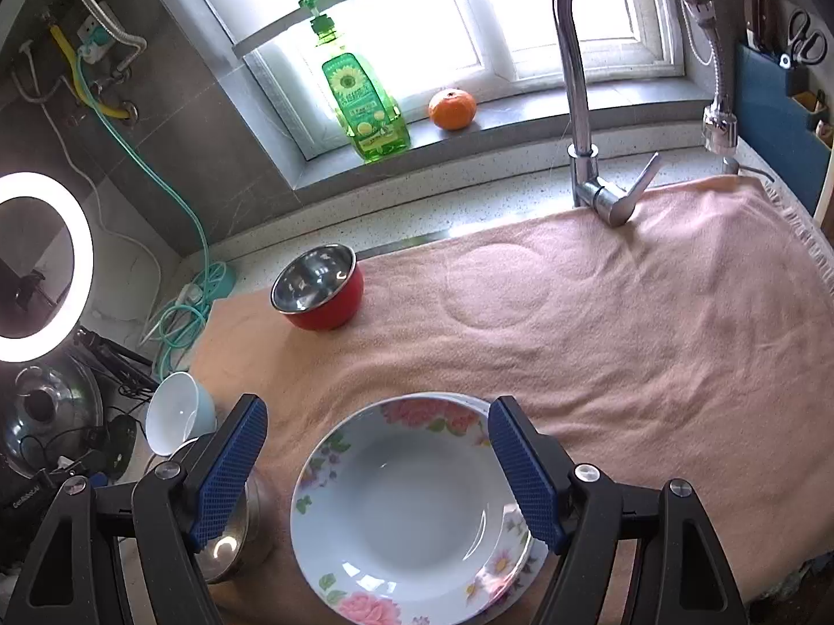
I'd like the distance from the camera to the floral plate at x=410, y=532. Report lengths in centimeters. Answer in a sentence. The floral plate at x=410, y=532 is at a depth of 22.6 cm.
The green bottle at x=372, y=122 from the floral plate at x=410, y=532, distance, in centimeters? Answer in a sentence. The floral plate at x=410, y=532 lies at a distance from the green bottle at x=372, y=122 of about 50.3 cm.
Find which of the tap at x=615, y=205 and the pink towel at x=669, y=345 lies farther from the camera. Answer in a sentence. Between the tap at x=615, y=205 and the pink towel at x=669, y=345, the object deeper in the scene is the tap.
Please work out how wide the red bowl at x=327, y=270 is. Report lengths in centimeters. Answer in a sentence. From the image, the width of the red bowl at x=327, y=270 is estimated at 10.9 cm.
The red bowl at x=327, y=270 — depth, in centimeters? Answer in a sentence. The distance from the camera to the red bowl at x=327, y=270 is 43.4 cm.
